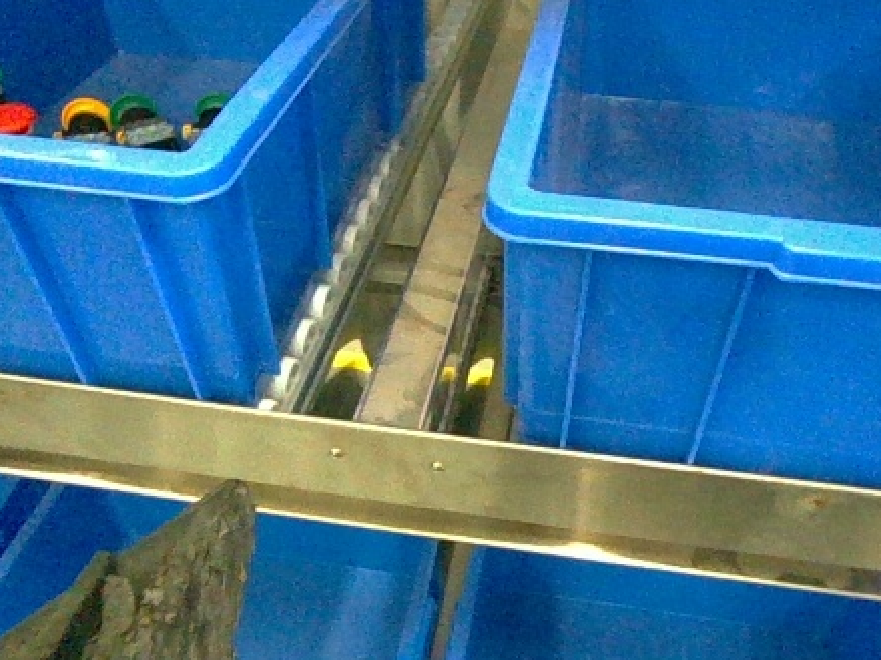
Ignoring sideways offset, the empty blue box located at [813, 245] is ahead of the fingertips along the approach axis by 203 mm.
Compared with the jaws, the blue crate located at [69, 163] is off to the left.
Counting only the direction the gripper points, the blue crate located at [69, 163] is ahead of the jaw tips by 243 mm.
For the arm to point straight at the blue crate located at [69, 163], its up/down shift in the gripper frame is 29 mm down.
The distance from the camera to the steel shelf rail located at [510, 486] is 388 mm.
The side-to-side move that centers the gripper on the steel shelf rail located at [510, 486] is 8 mm to the left.
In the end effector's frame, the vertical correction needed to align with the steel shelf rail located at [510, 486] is 183 mm down.
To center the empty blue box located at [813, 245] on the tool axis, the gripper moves 107 mm to the right and 49 mm down.
